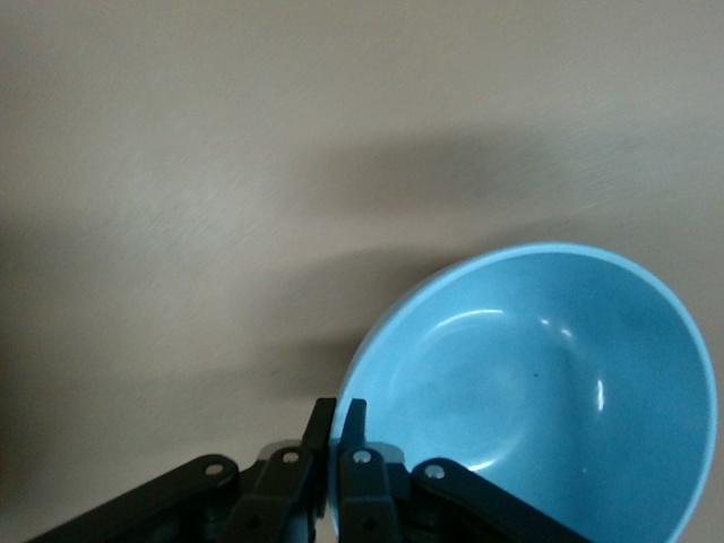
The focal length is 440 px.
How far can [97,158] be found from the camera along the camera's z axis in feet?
0.595

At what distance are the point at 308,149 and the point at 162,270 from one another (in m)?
0.082

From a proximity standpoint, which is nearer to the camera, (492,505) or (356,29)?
(492,505)

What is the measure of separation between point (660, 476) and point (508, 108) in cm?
15.6

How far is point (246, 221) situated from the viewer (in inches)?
7.39

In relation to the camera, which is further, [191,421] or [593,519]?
[191,421]

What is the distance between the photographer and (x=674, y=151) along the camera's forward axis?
0.191 metres

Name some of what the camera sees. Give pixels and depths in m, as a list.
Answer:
- blue bowl [542, 384]: 0.188 m

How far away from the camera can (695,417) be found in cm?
15.6

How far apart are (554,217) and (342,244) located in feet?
0.311

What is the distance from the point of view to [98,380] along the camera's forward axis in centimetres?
19.6

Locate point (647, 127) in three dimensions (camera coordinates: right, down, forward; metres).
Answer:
(0.123, -0.065, 0.189)

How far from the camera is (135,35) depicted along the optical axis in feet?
0.573

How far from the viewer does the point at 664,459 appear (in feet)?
0.531

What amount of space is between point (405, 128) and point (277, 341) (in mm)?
108

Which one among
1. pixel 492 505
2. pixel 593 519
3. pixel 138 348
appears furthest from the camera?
pixel 138 348

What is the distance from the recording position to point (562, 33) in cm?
18.1

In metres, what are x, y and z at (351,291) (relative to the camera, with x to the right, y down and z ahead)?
(-0.006, 0.007, 0.194)
